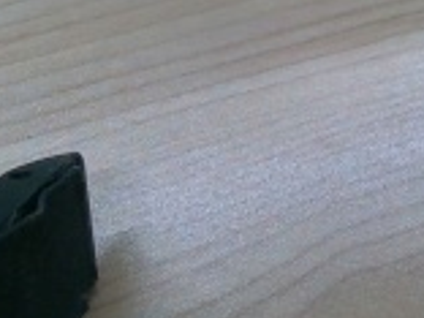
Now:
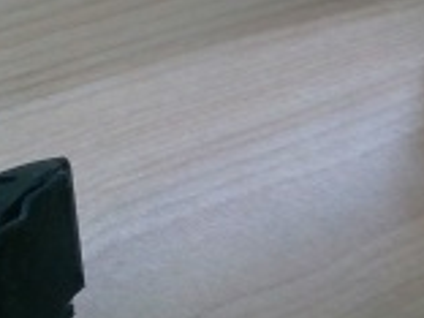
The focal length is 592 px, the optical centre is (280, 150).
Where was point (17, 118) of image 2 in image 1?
[218, 101]
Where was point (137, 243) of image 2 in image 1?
[378, 274]
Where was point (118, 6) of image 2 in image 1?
out of view
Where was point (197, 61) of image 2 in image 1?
out of view
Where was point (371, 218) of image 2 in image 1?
out of view
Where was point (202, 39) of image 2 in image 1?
out of view
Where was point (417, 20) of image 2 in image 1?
out of view
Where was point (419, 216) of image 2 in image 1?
out of view
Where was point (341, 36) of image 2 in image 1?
out of view
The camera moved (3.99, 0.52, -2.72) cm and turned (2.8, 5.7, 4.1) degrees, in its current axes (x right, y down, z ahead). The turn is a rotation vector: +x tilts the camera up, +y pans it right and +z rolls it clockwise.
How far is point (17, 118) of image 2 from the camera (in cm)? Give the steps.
Same point in image 1: (218, 101)
Lens distortion: small
With the camera's turn undone = (218, 101) rotated by (-2.8, -5.7, -4.1) degrees = (156, 136)
Disparity in x = 156 - 17 = 139 px
Pixels from centre = 156 - 280 = -124 px
Depth = (focal length * move right - pixels from centre * move ahead) / disparity = (592 * 3.99 - (-124) * (-2.72)) / 139 = (2362.08 - 337.28) / 139 = 2024.8 / 139 = 14.6 cm
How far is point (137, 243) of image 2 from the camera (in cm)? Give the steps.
Same point in image 1: (378, 274)
Lens distortion: small
With the camera's turn undone = (378, 274) rotated by (-2.8, -5.7, -4.1) degrees = (329, 298)
Disparity in x = 329 - 137 = 192 px
Pixels from centre = 329 - 280 = 49 px
Depth = (focal length * move right - pixels from centre * move ahead) / disparity = (592 * 3.99 - 49 * (-2.72)) / 192 = (2362.08 - (-133.28)) / 192 = 2495.36 / 192 = 13.0 cm
